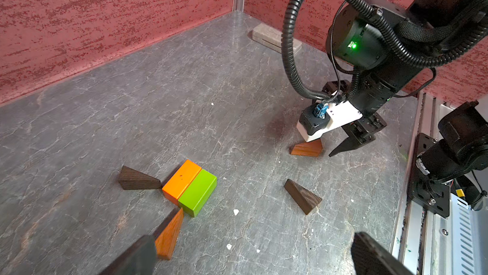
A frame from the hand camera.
**How far ahead of your fingertips is the orange block at pixel (175, 187), counting only the way the gripper faces? Answer in inches. No need to be exact.**
7 inches

**From fingertips to the green block at pixel (193, 199), what's the distance? Answer in inches. No need to be exact.**
9 inches

